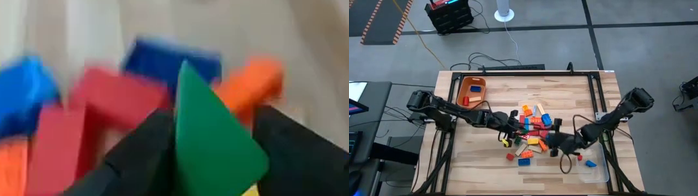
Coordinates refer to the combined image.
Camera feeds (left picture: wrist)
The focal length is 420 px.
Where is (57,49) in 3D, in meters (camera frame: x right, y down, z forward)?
(-0.093, -0.038, 0.330)

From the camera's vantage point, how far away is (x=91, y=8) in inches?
14.02

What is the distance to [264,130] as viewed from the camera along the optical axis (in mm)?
93

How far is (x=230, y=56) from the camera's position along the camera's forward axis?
31.5 centimetres

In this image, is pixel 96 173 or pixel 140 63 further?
pixel 140 63

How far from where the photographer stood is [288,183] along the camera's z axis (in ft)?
0.263

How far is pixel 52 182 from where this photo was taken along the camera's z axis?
0.234m

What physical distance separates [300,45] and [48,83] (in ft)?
0.609

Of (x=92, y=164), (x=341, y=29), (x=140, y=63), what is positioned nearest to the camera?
(x=92, y=164)

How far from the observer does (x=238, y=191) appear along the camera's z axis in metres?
0.089

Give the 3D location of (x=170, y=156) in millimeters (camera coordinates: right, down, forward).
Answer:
(-1, 12, 87)

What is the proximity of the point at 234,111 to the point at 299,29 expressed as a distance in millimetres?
114

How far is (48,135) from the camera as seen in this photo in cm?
25.0

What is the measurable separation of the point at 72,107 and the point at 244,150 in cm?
18.9

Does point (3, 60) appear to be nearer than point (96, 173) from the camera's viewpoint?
No

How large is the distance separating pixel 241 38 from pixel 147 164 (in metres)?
0.264

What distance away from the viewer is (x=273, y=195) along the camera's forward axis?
90 mm
